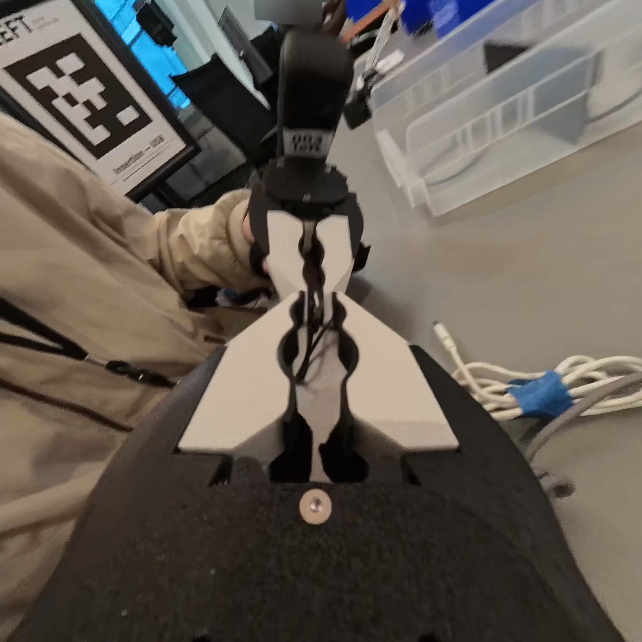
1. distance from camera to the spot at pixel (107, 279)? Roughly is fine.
~0.30 m
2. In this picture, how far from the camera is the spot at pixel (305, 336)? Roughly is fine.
~0.26 m
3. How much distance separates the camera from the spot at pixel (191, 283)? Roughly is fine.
~0.40 m
